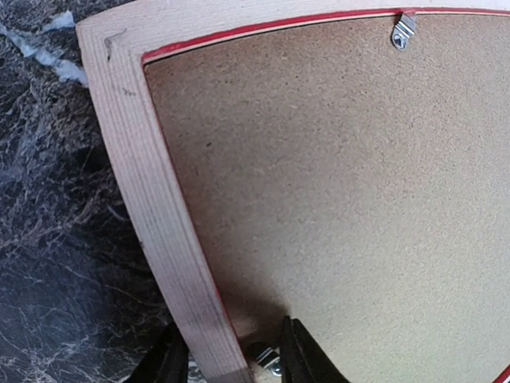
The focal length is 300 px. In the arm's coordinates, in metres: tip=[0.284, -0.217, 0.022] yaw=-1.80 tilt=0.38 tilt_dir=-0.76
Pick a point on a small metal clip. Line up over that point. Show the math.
Small metal clip: at (405, 27)
Spot straight below the gripper: (234, 334)
Gap right in the picture ≈ 0.067 m
Gap up in the picture ≈ 0.109 m
Picture right, in the arm's axes = (cos(yaw), sin(yaw)) = (cos(-1.80), sin(-1.80)) = (-0.227, -0.974)
Picture up, in the arm's axes = (-sin(yaw), cos(yaw)) = (0.974, -0.227)
Move = gap right × picture right + gap up × picture up = 0.067 × (-0.227, -0.974) + 0.109 × (0.974, -0.227) = (0.091, -0.090) m
New position = tip + move = (0.284, -0.217) + (0.091, -0.090) = (0.375, -0.307) m
Distance to move = √(0.091² + (-0.090)²) = 0.128 m
Lined up to begin with (within 0.02 m)? 0.128 ≥ 0.02, so no
